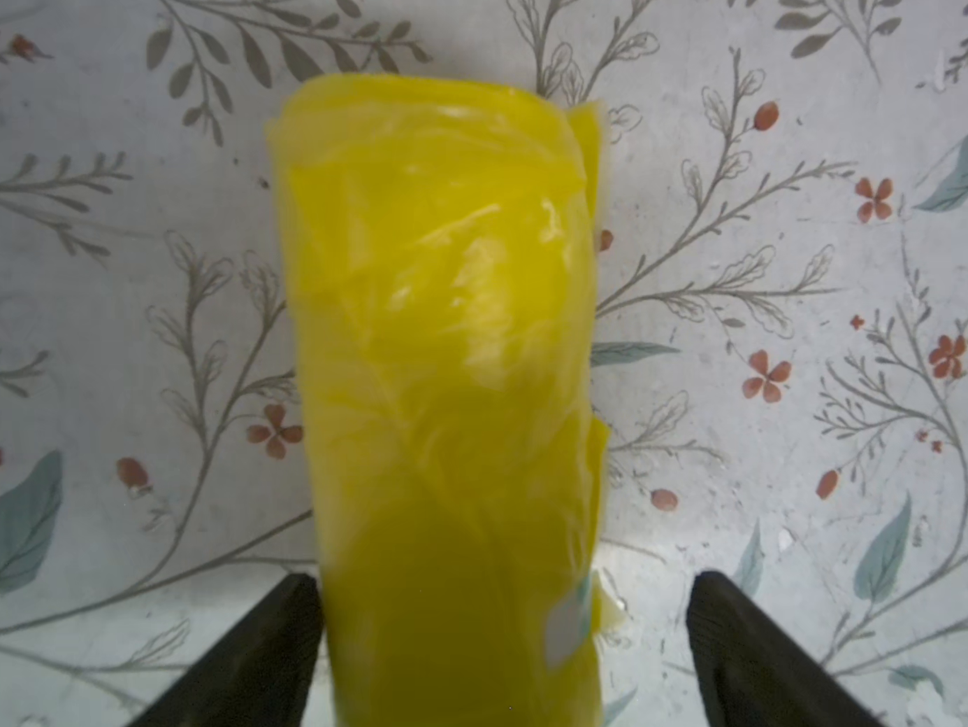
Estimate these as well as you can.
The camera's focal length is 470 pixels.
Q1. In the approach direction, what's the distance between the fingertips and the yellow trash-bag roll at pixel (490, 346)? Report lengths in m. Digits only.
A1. 0.008

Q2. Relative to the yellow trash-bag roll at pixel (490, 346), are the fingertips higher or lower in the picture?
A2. lower

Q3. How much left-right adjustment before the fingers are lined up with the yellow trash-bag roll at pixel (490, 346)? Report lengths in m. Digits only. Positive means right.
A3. -0.005

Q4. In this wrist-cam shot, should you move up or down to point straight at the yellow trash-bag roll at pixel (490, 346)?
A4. up

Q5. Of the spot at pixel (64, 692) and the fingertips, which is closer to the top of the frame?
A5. the fingertips

